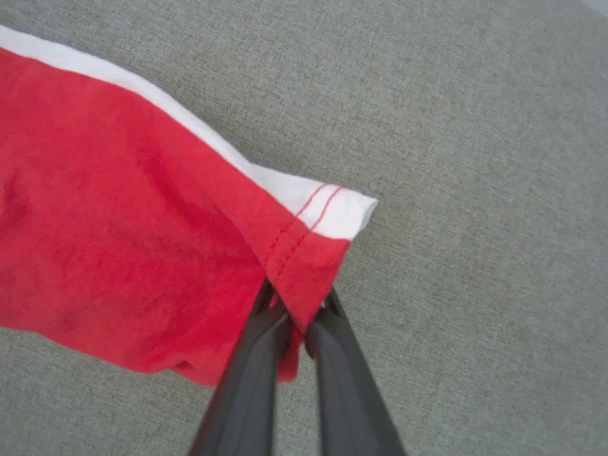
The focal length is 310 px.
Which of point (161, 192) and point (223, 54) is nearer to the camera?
point (161, 192)

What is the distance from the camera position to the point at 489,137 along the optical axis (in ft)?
0.618

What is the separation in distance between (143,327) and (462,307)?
6.61 inches

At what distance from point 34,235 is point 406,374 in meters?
0.206

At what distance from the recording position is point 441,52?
7.61 inches

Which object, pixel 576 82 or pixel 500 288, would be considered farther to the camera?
pixel 576 82

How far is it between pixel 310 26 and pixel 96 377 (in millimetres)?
226

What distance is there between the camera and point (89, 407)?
6.02 inches

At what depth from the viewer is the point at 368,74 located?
0.183m

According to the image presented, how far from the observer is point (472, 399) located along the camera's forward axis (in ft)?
0.560

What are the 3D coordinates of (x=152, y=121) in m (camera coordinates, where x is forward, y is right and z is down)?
(0.155, -0.077, -0.054)

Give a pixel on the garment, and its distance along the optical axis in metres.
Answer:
(83, 215), 0.152 metres

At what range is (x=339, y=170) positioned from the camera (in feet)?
0.564

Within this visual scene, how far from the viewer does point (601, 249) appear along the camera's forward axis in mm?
191

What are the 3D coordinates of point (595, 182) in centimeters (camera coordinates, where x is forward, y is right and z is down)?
(19.7, 18.8, -2.9)

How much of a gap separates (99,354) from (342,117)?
179 mm

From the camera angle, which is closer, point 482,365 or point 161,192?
point 161,192

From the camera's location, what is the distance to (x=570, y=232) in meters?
0.188
